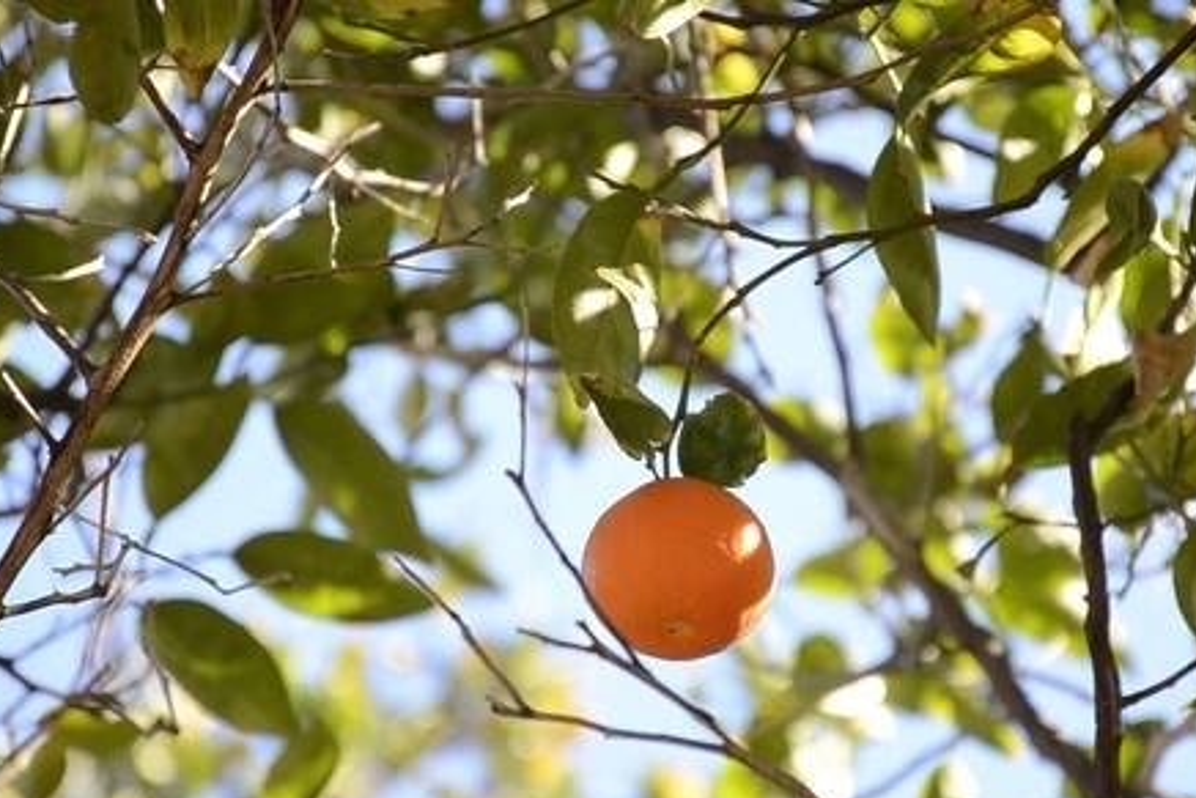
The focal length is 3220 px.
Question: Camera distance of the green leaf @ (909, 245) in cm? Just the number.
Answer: 114.4

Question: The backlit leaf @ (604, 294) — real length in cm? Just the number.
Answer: 7.0

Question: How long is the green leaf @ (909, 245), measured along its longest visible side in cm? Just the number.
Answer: 7.2

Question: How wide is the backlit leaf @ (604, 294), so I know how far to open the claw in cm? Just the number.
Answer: 3.2

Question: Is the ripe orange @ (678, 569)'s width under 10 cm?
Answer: Yes.

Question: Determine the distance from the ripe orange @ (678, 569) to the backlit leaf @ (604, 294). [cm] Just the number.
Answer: 9.4

